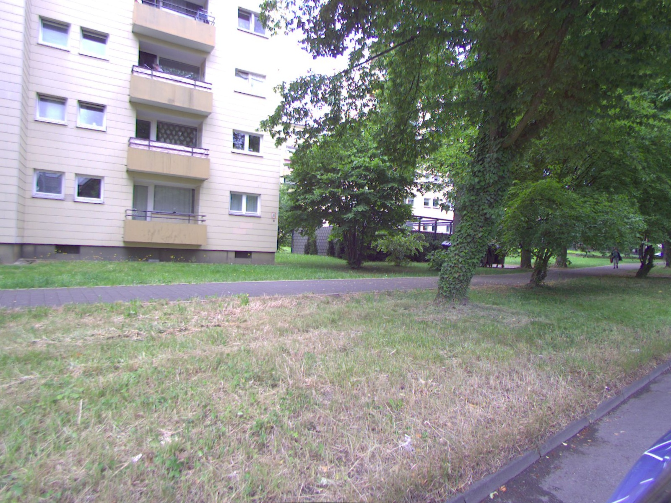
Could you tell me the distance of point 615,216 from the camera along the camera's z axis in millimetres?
8989

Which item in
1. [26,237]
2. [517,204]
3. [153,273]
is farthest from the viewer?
[26,237]

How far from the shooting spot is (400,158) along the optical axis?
1032 cm

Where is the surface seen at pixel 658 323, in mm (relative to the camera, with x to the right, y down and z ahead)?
(5618, 1209, 7432)

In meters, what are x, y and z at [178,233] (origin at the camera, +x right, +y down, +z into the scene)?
(-6.21, -0.69, 16.30)

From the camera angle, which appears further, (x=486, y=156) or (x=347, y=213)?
(x=347, y=213)

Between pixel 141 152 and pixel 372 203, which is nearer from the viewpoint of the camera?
pixel 141 152

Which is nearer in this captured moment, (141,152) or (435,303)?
(435,303)

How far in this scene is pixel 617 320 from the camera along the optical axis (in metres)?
7.37

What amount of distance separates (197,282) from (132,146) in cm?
799

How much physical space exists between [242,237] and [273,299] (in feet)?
34.9

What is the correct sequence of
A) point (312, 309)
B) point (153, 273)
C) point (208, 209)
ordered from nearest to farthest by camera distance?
point (312, 309)
point (153, 273)
point (208, 209)

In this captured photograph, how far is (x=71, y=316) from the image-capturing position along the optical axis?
567cm

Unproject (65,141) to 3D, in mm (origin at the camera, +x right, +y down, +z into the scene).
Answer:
(-9873, -3857, 14891)

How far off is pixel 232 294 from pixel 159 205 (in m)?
11.3

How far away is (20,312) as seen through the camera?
5.72 m

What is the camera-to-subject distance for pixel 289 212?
1758cm

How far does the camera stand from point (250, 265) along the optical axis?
1601 centimetres

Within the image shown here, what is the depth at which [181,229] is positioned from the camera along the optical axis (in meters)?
16.4

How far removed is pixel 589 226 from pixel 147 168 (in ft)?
47.6

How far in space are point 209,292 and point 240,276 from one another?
268 centimetres

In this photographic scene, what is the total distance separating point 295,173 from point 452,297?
11071 mm

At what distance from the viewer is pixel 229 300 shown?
776 centimetres
